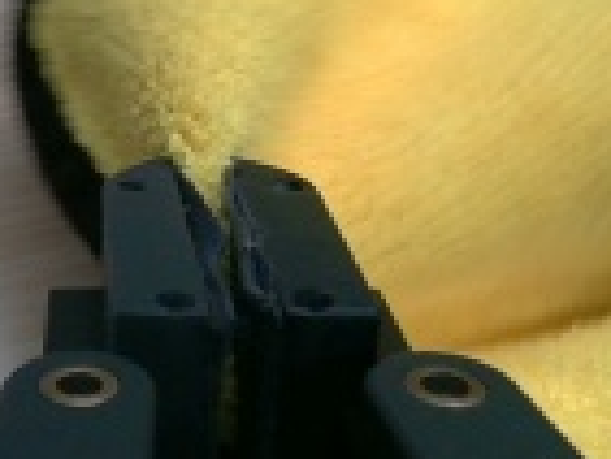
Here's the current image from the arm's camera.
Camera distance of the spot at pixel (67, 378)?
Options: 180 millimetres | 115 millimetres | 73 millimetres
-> 73 millimetres
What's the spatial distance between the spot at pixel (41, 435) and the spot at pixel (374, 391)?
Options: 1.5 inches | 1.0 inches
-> 1.0 inches
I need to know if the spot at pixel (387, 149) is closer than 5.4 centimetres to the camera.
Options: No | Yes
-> No
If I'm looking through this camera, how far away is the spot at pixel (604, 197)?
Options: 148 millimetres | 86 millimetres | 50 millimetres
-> 148 millimetres
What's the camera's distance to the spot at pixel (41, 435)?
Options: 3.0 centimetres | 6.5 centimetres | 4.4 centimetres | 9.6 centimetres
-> 6.5 centimetres
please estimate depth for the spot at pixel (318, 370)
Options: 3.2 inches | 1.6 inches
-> 3.2 inches
